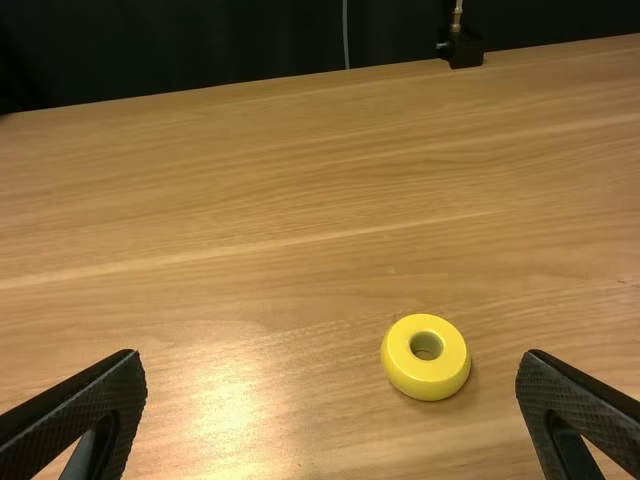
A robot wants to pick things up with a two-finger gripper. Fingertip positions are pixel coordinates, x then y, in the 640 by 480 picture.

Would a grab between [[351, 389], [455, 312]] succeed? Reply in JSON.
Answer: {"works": true}

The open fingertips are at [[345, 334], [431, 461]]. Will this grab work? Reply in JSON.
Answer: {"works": false, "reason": "slips"}

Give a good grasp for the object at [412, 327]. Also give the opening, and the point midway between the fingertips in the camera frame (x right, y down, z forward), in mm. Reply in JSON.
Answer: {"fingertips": [[364, 349], [487, 381]], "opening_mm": 69, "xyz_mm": [56, 72, 220]}

